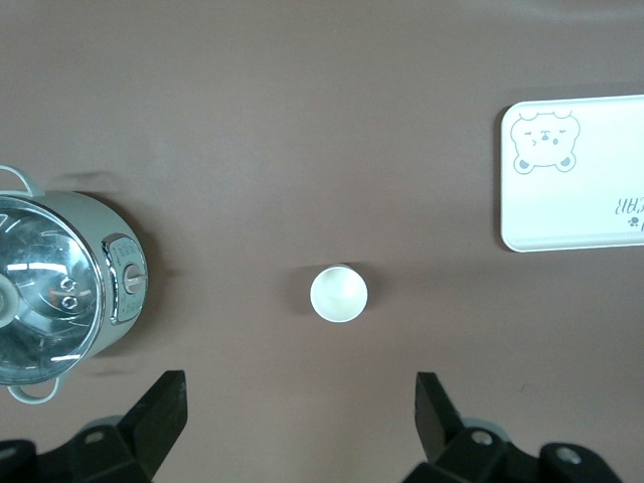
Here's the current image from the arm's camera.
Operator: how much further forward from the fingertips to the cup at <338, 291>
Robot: Roughly 15.6 inches
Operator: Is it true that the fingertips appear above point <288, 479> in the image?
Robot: Yes
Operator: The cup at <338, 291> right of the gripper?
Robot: Yes
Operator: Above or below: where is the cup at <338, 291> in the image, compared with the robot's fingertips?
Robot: Above
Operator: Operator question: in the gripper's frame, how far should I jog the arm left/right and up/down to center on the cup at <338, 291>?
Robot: Right 1.1 inches / down 1.5 inches
